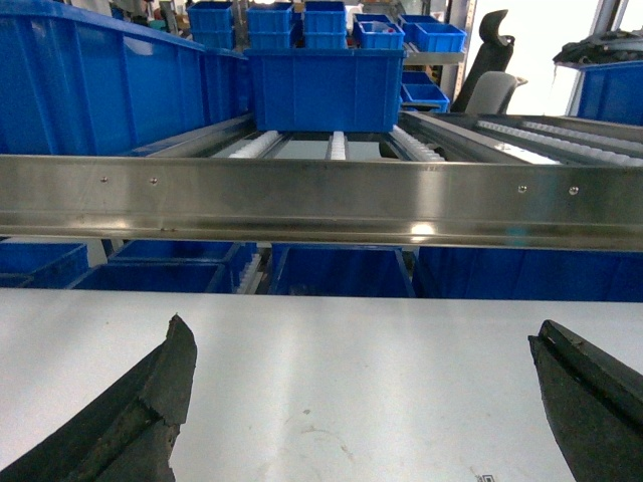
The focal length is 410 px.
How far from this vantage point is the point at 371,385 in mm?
411

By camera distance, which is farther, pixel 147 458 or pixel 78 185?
pixel 78 185

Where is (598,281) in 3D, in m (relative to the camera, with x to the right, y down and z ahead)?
(0.542, 0.064, 0.810)

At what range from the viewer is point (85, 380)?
1.362ft

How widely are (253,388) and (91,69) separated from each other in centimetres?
40.3

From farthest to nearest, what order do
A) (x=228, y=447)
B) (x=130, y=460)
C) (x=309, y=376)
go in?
(x=309, y=376) → (x=228, y=447) → (x=130, y=460)

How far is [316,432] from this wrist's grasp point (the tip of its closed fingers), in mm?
298

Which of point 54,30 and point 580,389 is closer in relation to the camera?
point 580,389

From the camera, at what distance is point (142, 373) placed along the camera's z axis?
0.084 metres

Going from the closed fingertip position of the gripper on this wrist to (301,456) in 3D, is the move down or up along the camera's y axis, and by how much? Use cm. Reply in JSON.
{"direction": "down", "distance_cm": 15.2}

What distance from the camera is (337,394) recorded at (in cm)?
39.9

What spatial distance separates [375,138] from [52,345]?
0.725 meters

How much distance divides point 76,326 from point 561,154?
2.892 feet

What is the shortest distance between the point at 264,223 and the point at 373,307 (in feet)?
0.569

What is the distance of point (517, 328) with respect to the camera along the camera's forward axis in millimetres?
489

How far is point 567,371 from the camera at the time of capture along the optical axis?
8.3cm

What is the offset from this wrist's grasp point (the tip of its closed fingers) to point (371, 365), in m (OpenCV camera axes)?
(0.037, 0.101, 0.334)

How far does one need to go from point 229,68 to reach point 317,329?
0.681 meters

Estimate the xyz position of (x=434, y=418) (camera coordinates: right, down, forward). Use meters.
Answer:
(0.099, 0.158, 0.379)

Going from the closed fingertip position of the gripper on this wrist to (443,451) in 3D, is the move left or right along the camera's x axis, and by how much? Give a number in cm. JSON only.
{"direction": "right", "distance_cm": 9.1}

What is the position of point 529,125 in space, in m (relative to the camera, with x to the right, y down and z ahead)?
(0.585, -0.363, 1.171)

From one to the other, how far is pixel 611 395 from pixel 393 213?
0.402 meters

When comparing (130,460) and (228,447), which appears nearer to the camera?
(130,460)

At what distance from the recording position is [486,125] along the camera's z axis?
115.6cm

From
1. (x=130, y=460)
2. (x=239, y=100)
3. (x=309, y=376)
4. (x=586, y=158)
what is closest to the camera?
(x=130, y=460)

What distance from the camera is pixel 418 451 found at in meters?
0.348

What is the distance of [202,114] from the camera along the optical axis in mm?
832
